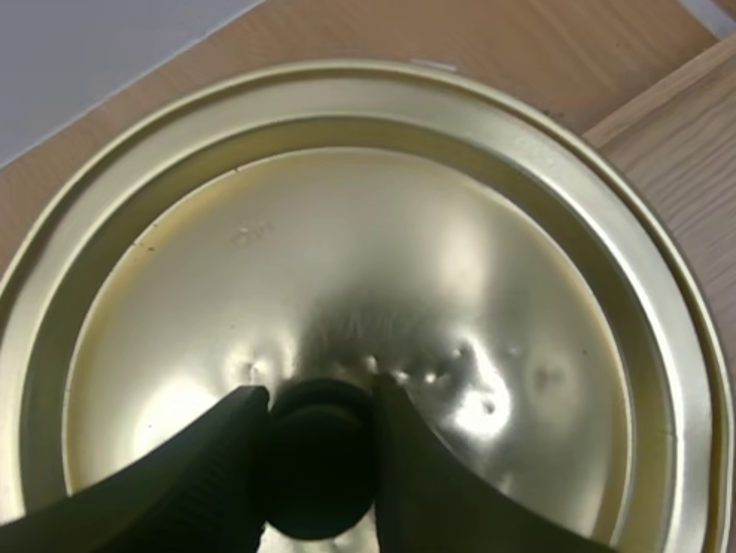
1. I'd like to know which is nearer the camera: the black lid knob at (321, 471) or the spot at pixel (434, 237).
black lid knob at (321, 471)
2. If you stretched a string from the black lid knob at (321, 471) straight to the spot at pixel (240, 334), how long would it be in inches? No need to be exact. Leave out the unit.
2
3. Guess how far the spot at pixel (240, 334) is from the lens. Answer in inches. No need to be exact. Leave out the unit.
6
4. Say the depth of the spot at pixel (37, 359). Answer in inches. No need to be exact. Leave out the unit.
6
